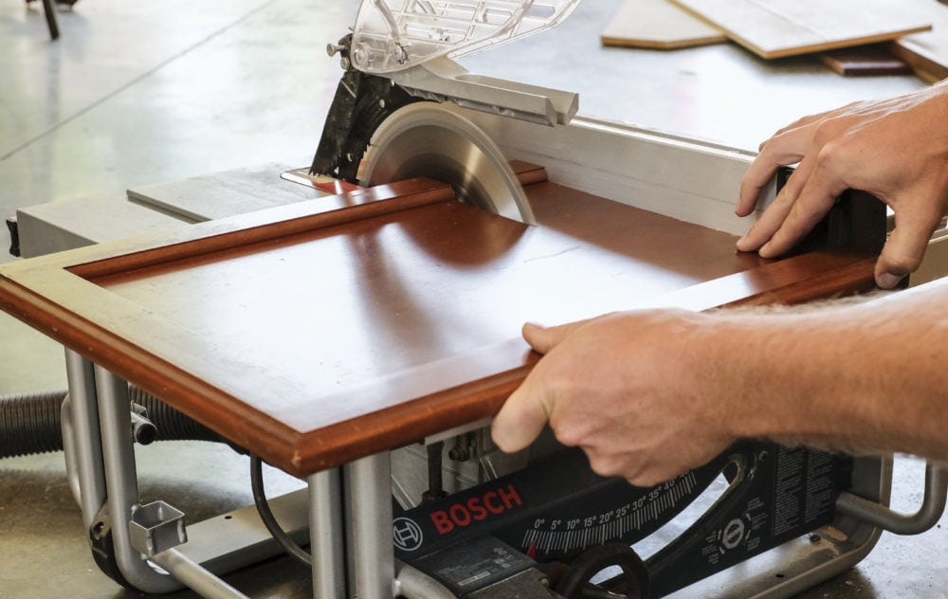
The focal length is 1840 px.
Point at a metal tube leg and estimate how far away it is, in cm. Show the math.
Pixel: (123, 483)
Opposite edges: (102, 368), (142, 589)
Size in pixels = sqrt((142 - 102)^2 + (589 - 368)^2) = 225 px
True size ≈ 19.3 cm
Depth = focal length * true size / size in pixels = 1840 * 19.3 / 225 = 157.8 cm
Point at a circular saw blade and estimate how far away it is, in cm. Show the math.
Pixel: (444, 158)
Opposite edges: (375, 130), (529, 204)
Size in pixels = sqrt((529 - 375)^2 + (204 - 130)^2) = 171 px
True size ≈ 15.7 cm
Depth = focal length * true size / size in pixels = 1840 * 15.7 / 171 = 168.9 cm
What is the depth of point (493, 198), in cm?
165.8
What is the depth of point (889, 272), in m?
1.45
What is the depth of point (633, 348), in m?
1.22
